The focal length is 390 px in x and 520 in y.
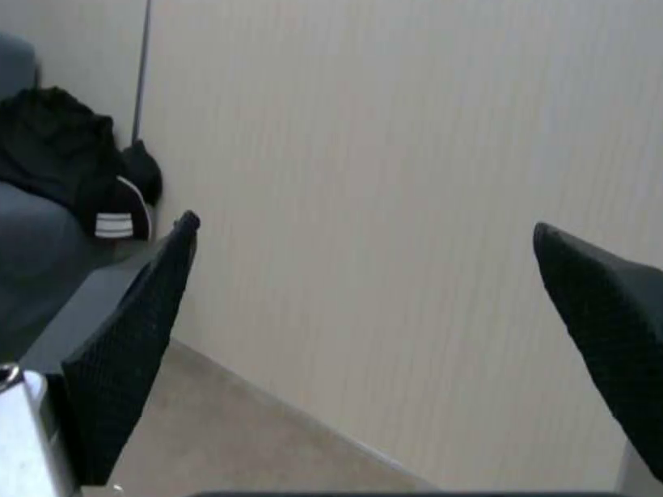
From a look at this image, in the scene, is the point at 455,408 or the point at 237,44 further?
the point at 237,44

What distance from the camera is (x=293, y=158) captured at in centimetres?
95.7

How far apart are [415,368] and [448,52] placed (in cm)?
50.4

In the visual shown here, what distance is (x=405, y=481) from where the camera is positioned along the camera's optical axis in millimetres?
882

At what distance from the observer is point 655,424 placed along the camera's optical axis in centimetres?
7.8

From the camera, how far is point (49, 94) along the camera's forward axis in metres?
1.166

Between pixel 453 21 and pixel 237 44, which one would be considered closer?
pixel 453 21

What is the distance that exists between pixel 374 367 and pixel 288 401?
0.244 m

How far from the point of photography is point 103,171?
1.049 meters

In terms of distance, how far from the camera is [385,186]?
875 millimetres

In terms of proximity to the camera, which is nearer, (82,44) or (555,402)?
(555,402)

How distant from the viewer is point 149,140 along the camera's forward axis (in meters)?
1.130

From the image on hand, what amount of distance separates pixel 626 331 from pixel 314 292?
885 mm

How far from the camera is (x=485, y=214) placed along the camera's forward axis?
2.618 feet

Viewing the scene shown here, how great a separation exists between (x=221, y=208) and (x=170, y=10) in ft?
1.401

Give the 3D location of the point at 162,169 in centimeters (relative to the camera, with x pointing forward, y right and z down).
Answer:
(111.9, -47.0, -16.6)

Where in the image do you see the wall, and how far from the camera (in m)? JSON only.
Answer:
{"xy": [434, 193], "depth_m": 0.835}

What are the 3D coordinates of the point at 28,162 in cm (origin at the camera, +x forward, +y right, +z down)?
(95.7, -72.0, -15.5)
